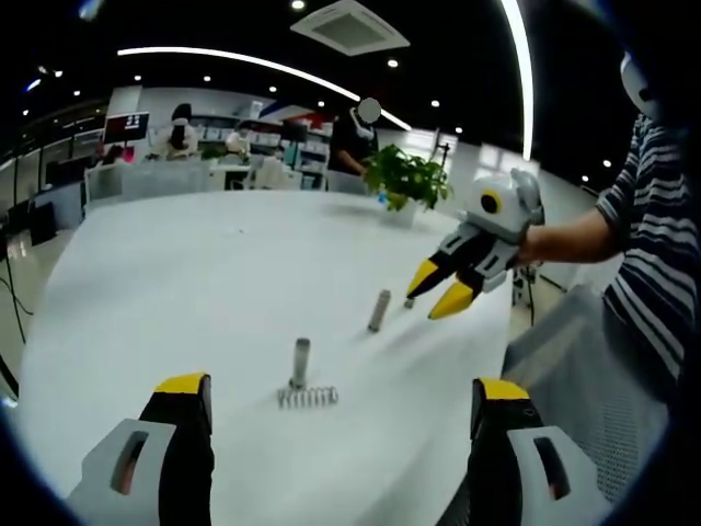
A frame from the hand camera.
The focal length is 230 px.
the spot at (485, 192) range from camera: 8.1 in
closest to lens, the spot at (356, 195) or the spot at (469, 411): The spot at (469, 411)
farther from viewpoint the spring @ (308, 398) vs the spot at (151, 283): The spot at (151, 283)
depth reading for the pin @ (298, 363): 7.0 in
